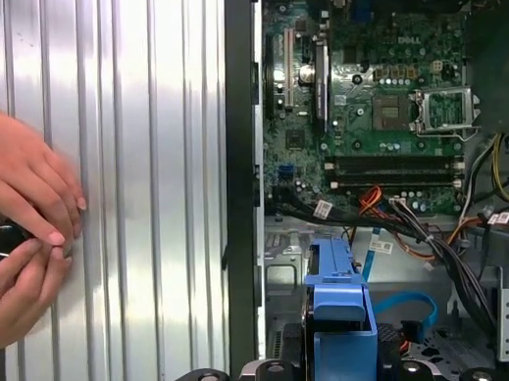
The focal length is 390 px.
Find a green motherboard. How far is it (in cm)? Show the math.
Location: (395, 61)
Edge pixels: (353, 205), (369, 22)
Apparent size = √((369 - 353)² + (205 - 22)²) = 184 px
True size ≈ 20.9 cm
Depth = focal length × true size / apparent size = 390 × 20.9 / 184 = 44.3 cm
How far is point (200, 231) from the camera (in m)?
0.455
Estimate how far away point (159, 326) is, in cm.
46.1
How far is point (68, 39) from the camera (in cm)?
43.9
